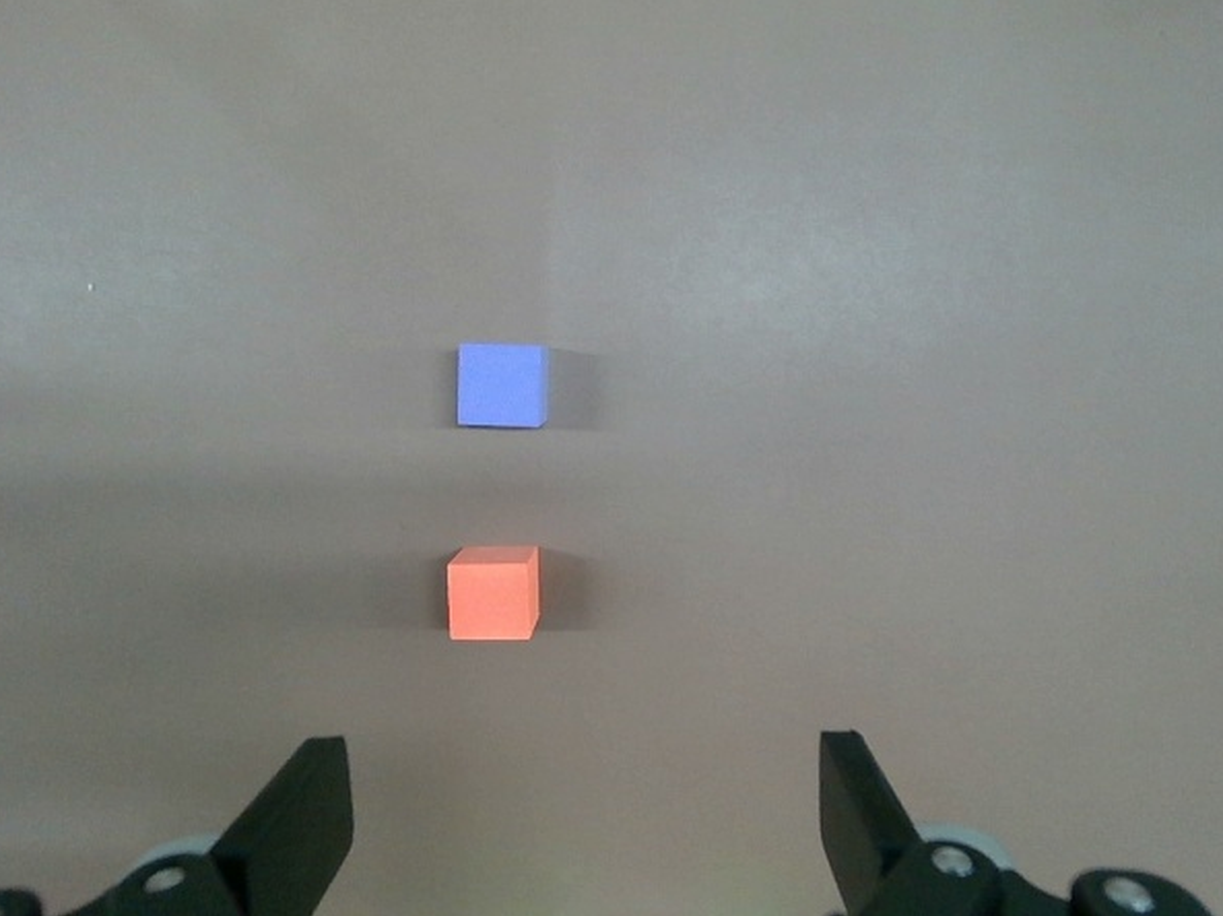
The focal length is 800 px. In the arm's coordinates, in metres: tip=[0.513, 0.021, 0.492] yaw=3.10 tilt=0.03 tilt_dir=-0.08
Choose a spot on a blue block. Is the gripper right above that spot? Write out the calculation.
Blue block: at (502, 376)
Where the gripper would land: (637, 460)
Error right in the picture ≈ -0.097 m
Error up in the picture ≈ 0.071 m
Picture right, in the arm's axes = (cos(yaw), sin(yaw)) = (cos(3.10), sin(3.10)) = (-0.999, 0.042)
Picture up, in the arm's axes = (-sin(yaw), cos(yaw)) = (-0.042, -0.999)
Move = error right × picture right + error up × picture up = -0.097 × (-0.999, 0.042) + 0.071 × (-0.042, -0.999) = (0.094, -0.075) m
Goal = tip + move = (0.513, 0.021) + (0.094, -0.075) = (0.607, -0.054) m
Length of the move = √(0.094² + (-0.075)²) = 0.120 m
Lined up (within 0.02 m)? 0.120 ≥ 0.02, so no
